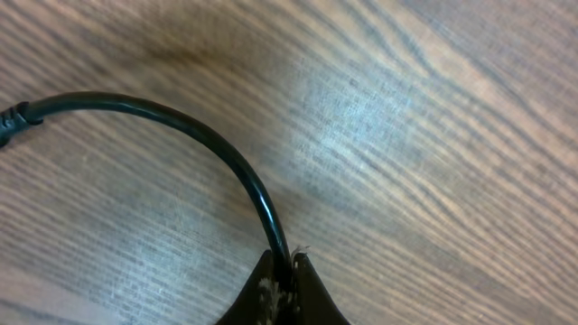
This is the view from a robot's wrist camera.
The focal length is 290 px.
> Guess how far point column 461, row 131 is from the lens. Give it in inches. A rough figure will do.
It's roughly 5 in from the lens.
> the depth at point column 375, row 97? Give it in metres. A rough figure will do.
Close to 0.11 m.
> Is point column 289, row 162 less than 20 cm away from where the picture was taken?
Yes
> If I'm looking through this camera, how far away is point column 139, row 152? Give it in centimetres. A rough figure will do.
Roughly 11 cm.
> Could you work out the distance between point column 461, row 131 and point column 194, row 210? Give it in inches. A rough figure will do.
Estimated: 4 in.
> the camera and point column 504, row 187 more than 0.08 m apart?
Yes
